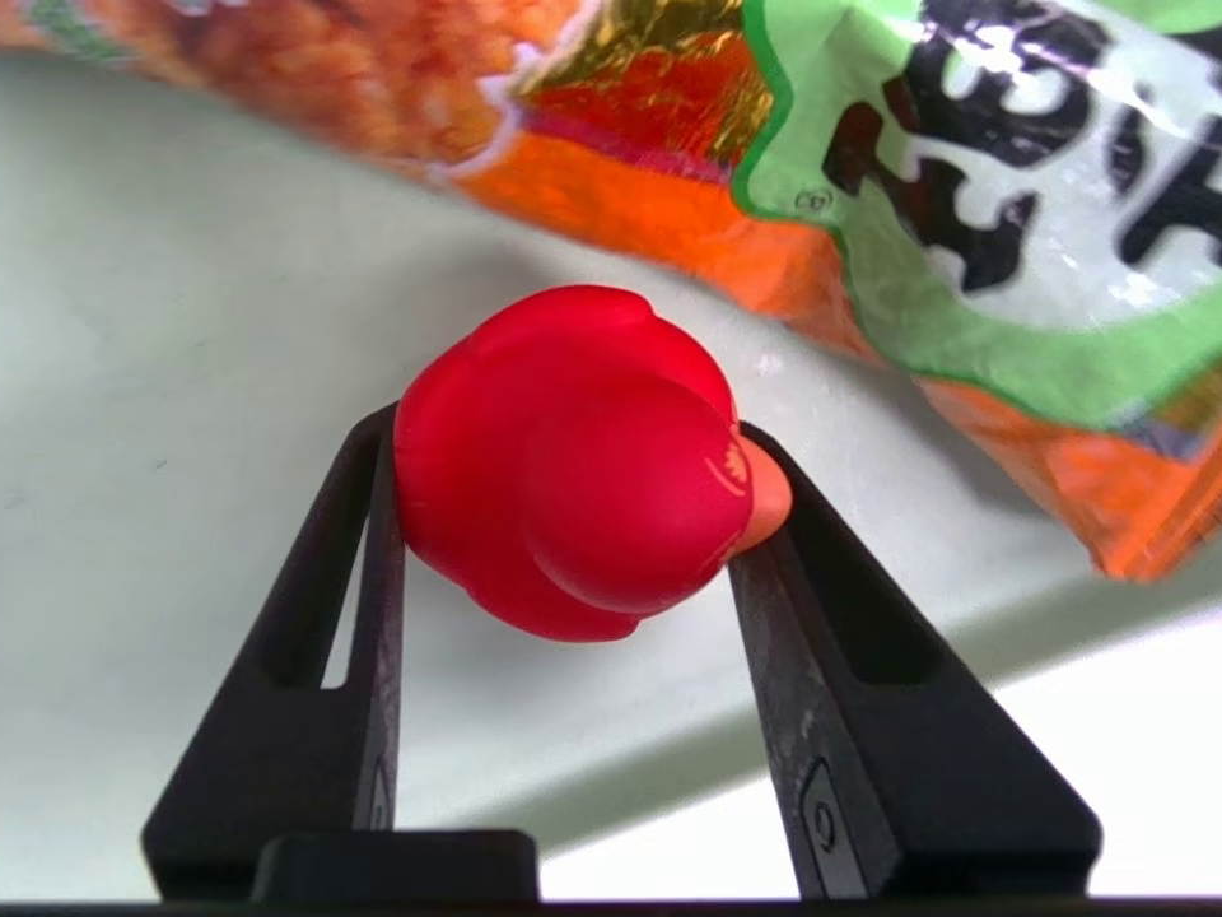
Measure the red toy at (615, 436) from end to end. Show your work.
Real size: about 5.0 cm
Opposite edges: (439, 571), (713, 363)
Size in pixels = sqrt((713 - 439)^2 + (571 - 363)^2) = 344 px
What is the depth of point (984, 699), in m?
0.082
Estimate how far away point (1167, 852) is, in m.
0.169
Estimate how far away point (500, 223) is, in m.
0.134
